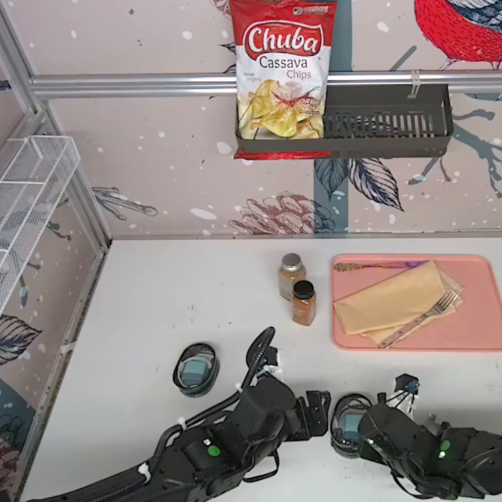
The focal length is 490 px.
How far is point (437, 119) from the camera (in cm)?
94.9
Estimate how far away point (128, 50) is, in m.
0.915
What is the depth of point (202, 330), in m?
1.068
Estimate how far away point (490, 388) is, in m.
0.963
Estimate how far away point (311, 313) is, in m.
1.045
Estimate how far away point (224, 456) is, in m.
0.617
